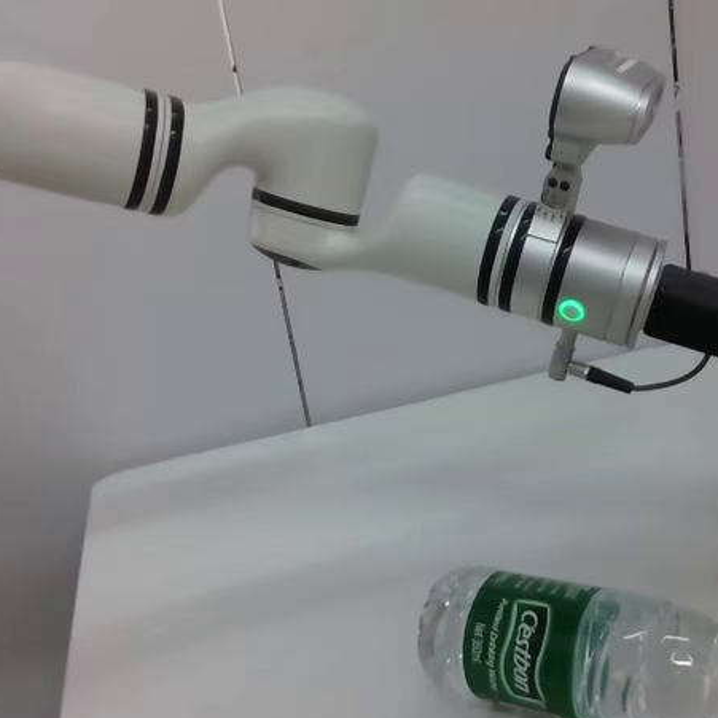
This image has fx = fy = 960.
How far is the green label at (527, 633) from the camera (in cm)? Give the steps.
Actual size ≈ 5.5 cm
Endpoints: (516, 704), (537, 578)
Size in the image = √((537 − 516)² + (704 − 578)²) = 128 px
Distance from the camera = focal length × actual size ÷ size in the image = 960 × 5.5 ÷ 128 = 41.2 cm
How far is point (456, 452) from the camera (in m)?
0.778
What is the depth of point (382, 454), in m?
0.797
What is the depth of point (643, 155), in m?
0.924
